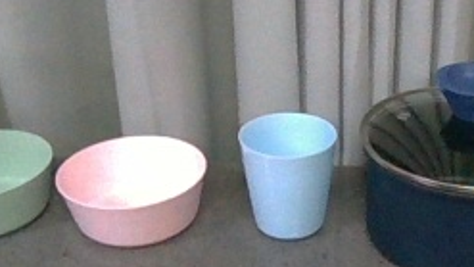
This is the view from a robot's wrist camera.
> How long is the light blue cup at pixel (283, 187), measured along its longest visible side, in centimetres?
10.5
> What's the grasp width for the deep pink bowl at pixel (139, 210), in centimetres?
11.1
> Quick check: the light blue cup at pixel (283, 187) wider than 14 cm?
No
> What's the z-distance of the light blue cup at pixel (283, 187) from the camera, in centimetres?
57.8
